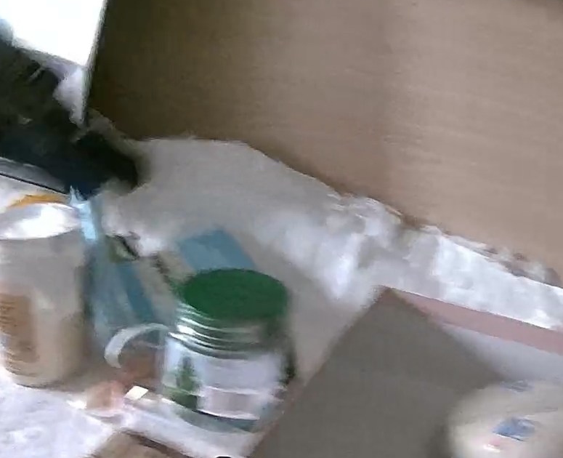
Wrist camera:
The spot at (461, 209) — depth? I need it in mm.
The distance between the lens and the spot at (461, 209) is 423 millimetres.
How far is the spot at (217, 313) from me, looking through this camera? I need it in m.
In camera coordinates, the spot at (217, 313) has a depth of 0.276 metres.
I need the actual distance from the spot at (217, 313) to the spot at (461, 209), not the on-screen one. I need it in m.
A straight line from the spot at (217, 313) to the spot at (461, 209) would be 0.239 metres long.
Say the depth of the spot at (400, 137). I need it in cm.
The camera is separated from the spot at (400, 137) by 43.7 centimetres.
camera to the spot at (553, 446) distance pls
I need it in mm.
Along the camera's viewing axis, the spot at (553, 446) is 220 millimetres out.
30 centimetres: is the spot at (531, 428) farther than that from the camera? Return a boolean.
False
